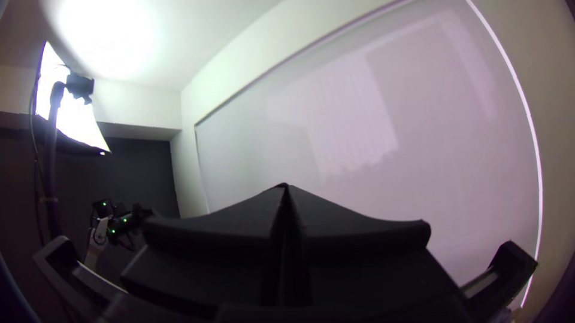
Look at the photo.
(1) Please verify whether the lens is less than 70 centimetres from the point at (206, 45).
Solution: no
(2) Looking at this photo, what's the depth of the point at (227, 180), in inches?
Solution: 48.1 inches from the camera.
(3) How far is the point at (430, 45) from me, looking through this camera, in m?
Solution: Estimated at 0.602 metres.
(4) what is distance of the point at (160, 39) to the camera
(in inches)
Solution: I'd say 40.3 inches.
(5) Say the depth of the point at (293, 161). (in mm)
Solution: Roughly 949 millimetres from the viewpoint.
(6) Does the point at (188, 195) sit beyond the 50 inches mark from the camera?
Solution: yes
